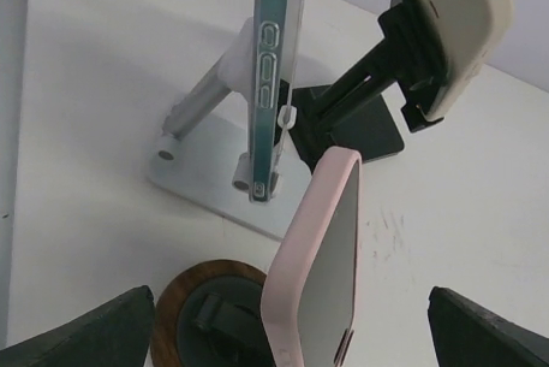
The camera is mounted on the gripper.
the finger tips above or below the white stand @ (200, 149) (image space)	below
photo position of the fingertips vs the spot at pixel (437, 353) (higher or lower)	higher
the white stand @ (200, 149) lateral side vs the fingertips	left
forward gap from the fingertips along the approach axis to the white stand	16 centimeters
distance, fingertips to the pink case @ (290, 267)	1 centimeter
